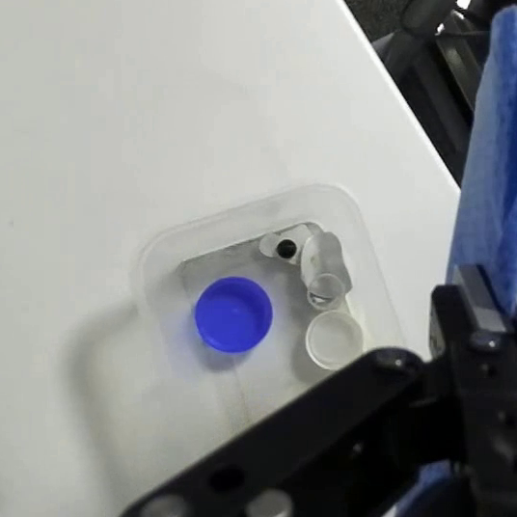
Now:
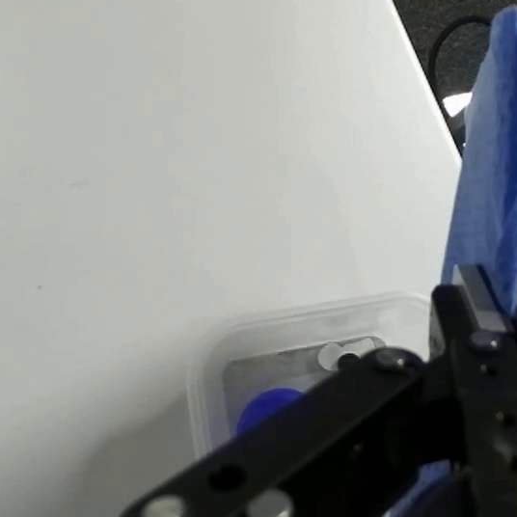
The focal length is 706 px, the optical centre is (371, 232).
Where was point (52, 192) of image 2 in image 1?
[5, 142]
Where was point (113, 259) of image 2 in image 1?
[67, 191]
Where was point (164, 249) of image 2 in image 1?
[109, 175]
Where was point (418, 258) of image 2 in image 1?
[339, 145]
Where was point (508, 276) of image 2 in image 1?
on the gripper
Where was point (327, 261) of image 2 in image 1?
[255, 162]
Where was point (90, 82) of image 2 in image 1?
[16, 38]
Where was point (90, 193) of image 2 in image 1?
[36, 137]
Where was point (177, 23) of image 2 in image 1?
out of view
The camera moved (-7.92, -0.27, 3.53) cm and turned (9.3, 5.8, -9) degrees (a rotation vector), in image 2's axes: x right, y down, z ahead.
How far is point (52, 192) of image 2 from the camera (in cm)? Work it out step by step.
Same point in image 1: (5, 142)
Lens distortion: small
With the camera's turn undone = (5, 142) rotated by (-9.3, -5.8, 9) degrees = (-74, 190)
Shift in x = -74 - 52 = -126 px
Pixels from centre = -74 - 371 = -445 px
Depth = (focal length * move right - pixels from centre * move ahead) / shift = (706 * (-7.92) - (-445) * 3.53) / (-126) = (-5591.52 - (-1570.85)) / (-126) = -4020.67 / (-126) = 31.9 cm
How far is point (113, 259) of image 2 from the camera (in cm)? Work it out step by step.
Same point in image 1: (67, 191)
Lens distortion: small
With the camera's turn undone = (67, 191) rotated by (-9.3, -5.8, 9) degrees = (-19, 251)
Shift in x = -19 - 113 = -132 px
Pixels from centre = -19 - 371 = -390 px
Depth = (focal length * move right - pixels from centre * move ahead) / shift = (706 * (-7.92) - (-390) * 3.53) / (-132) = (-5591.52 - (-1376.7)) / (-132) = -4214.82 / (-132) = 31.9 cm
